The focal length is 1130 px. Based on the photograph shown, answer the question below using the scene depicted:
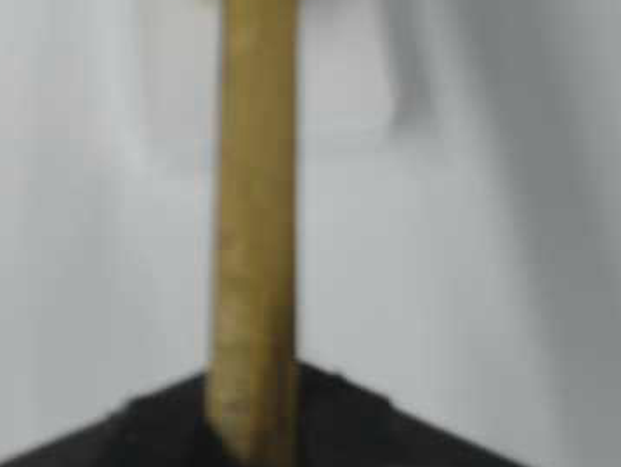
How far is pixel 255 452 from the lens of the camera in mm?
115

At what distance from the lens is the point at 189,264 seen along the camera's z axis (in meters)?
0.261

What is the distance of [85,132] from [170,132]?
0.032m

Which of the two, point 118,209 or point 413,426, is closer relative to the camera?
point 413,426

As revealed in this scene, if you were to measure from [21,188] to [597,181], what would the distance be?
0.137m

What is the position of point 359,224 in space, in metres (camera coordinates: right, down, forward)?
(0.012, -0.002, 0.267)

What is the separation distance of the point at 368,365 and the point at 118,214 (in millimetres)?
69

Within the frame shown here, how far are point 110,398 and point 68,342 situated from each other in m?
0.016

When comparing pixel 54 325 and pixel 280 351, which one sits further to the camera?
pixel 54 325

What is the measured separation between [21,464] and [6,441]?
164 millimetres

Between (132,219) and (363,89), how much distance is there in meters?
0.061

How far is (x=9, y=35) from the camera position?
0.927ft

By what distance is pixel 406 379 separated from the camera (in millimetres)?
253

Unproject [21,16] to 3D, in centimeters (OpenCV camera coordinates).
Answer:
(-7.2, -5.4, 28.5)

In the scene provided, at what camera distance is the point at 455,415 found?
250 mm

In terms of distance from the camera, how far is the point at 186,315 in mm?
256

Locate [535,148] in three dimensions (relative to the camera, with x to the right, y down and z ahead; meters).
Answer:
(0.054, -0.020, 0.276)

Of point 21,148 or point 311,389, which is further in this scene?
point 21,148

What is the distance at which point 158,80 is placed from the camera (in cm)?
25.6

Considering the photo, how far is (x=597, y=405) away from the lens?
25.2cm

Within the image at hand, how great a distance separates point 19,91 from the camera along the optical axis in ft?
0.908
